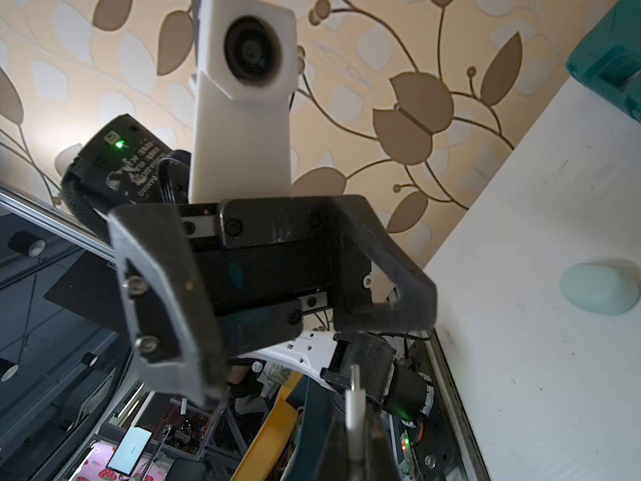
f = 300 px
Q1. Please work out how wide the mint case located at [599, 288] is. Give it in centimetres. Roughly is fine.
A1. 4 centimetres

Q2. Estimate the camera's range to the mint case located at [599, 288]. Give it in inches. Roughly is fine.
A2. 11 inches

